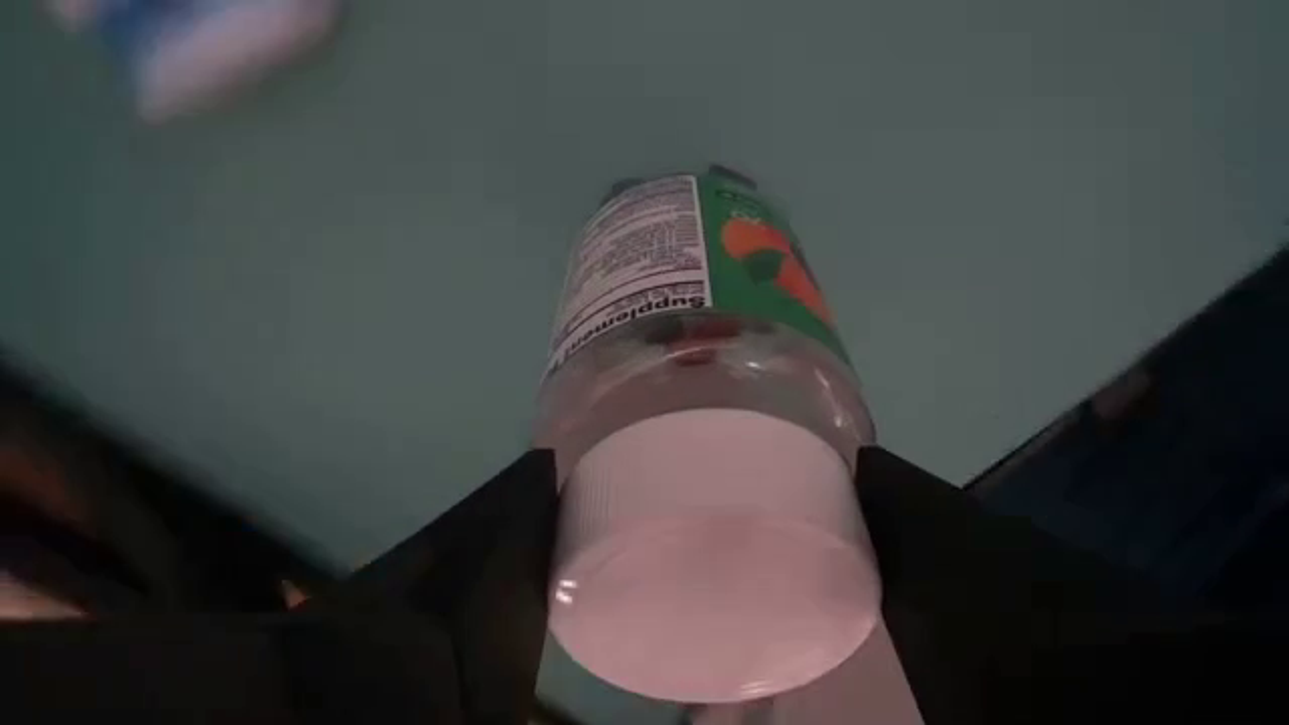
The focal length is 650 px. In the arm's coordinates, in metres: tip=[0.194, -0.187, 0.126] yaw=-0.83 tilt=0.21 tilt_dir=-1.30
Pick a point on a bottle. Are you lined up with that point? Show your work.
Bottle: at (705, 425)
Spot straight below the gripper: (710, 481)
Offset right in the image ≈ -0.004 m
Offset up in the image ≈ 0.018 m
Image right, in the arm's axes = (cos(yaw), sin(yaw)) = (cos(-0.83), sin(-0.83)) = (0.675, -0.738)
Image up, in the arm's axes = (-sin(yaw), cos(yaw)) = (0.738, 0.675)
Move = offset right · image right + offset up · image up = -0.004 · (0.675, -0.738) + 0.018 · (0.738, 0.675) = (0.011, 0.015) m
Goal = tip + move = (0.194, -0.187) + (0.011, 0.015) = (0.205, -0.172) m
Length of the move = √(0.011² + 0.015²) = 0.019 m
Lined up (within 0.02 m)? 0.019 < 0.02, so yes
